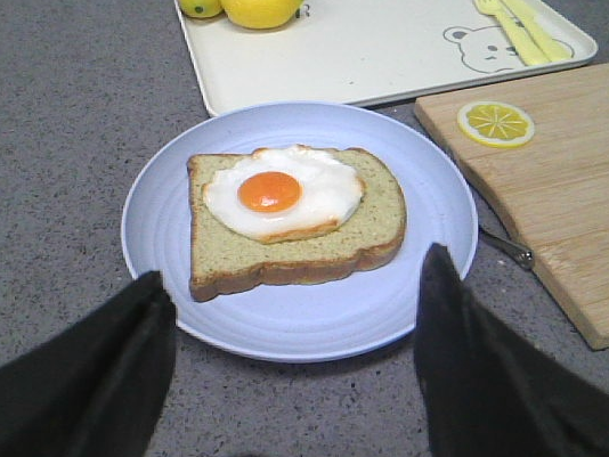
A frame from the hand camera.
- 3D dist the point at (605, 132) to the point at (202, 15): 39.7 cm
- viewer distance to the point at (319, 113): 43.5 cm
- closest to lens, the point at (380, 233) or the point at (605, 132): the point at (380, 233)
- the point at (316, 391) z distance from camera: 31.0 cm
